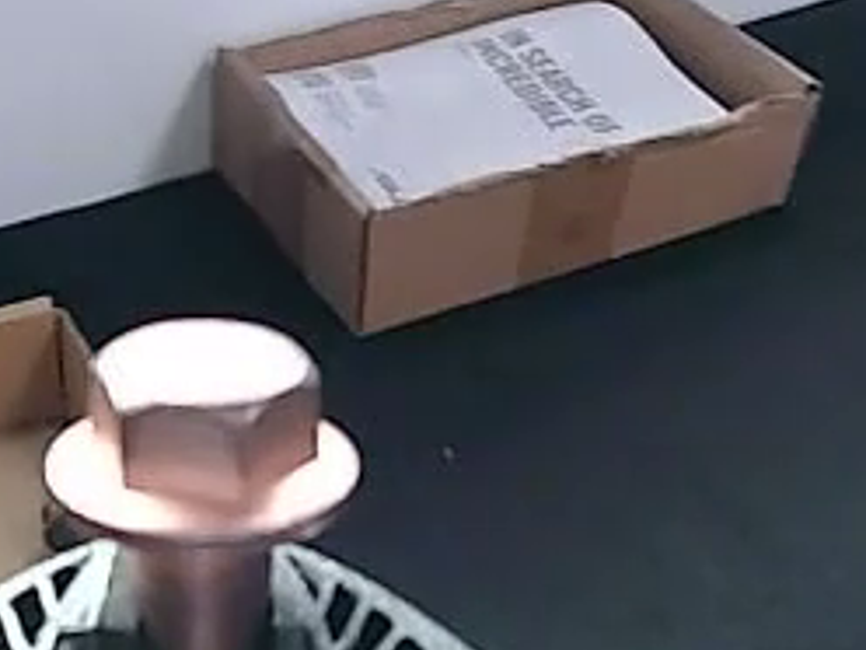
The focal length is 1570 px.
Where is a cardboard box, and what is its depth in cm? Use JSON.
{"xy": [399, 263], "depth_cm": 50.4}
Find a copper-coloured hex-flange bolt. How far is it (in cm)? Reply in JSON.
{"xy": [204, 456], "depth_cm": 11.4}
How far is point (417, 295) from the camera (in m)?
0.518
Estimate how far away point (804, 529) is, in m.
0.463
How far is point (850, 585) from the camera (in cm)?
44.8
